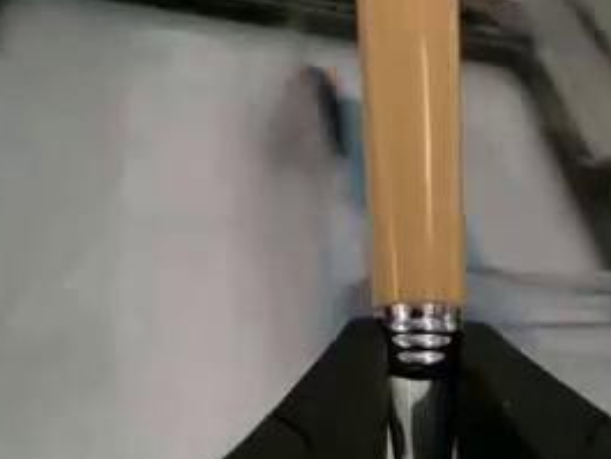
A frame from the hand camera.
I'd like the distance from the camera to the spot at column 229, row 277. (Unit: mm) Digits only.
369
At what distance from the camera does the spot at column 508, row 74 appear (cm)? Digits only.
56.3
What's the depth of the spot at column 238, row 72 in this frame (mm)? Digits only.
491
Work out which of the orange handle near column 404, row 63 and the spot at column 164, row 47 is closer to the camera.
orange handle near column 404, row 63
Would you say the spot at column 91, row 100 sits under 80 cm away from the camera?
yes
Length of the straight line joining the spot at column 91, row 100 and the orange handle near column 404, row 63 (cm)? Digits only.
35.9
